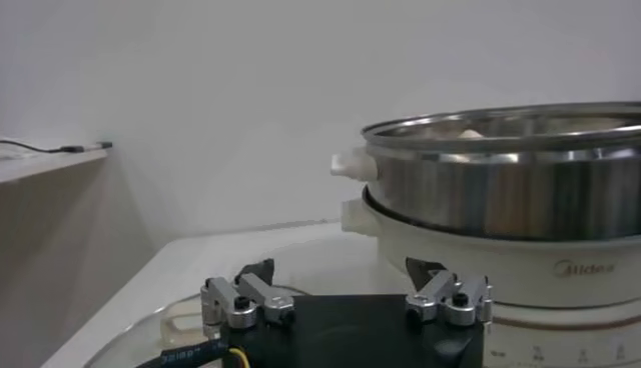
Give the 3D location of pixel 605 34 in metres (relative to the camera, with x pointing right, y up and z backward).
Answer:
(0.543, 0.294, -0.629)

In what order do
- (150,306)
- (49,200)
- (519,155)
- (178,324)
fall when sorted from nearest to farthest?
1. (519,155)
2. (178,324)
3. (150,306)
4. (49,200)

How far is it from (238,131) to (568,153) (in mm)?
557

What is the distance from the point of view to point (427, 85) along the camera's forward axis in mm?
643

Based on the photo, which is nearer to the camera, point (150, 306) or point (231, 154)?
point (150, 306)

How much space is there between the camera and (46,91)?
2.006 ft

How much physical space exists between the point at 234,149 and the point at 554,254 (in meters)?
0.564

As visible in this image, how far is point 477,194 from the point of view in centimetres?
23.2

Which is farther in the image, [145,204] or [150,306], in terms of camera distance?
[145,204]

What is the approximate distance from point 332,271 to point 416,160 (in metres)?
0.297

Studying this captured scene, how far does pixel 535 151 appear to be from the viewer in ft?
0.683

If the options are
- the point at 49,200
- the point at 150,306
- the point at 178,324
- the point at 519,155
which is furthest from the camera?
the point at 49,200

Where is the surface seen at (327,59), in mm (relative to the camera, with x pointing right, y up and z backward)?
(6, 241, -622)

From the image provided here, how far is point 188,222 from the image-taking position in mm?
695

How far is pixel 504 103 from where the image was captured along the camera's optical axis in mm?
659

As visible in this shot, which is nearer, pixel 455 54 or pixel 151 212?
pixel 455 54

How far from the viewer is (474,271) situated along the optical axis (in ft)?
0.820

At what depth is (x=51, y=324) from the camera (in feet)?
2.436

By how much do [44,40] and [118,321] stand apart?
52.3 cm

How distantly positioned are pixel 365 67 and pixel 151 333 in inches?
21.70

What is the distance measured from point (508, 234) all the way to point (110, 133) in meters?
0.695

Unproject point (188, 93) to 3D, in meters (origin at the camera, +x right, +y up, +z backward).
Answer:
(-0.258, 0.179, -0.625)

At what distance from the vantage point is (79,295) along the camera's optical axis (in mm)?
728
